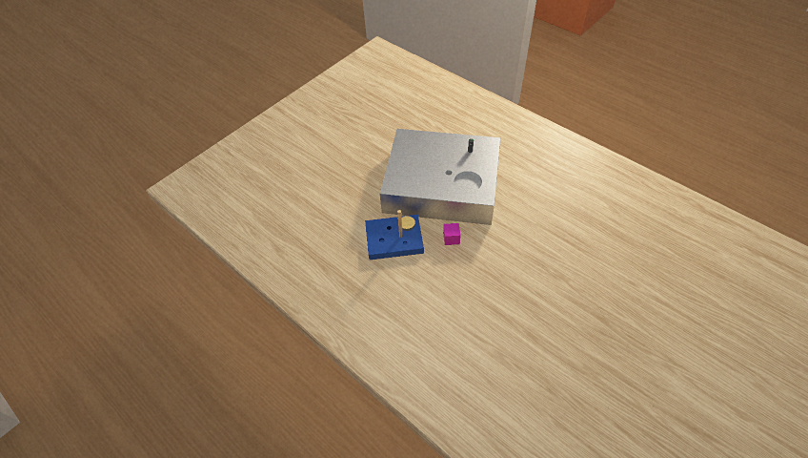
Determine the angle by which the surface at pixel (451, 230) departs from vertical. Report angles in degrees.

89

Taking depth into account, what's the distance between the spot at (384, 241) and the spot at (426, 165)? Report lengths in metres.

0.16

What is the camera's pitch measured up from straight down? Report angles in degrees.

37

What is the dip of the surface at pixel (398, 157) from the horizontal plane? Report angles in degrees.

0

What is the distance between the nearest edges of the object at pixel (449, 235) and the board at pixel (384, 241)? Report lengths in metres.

0.04

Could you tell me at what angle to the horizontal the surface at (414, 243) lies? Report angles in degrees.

1

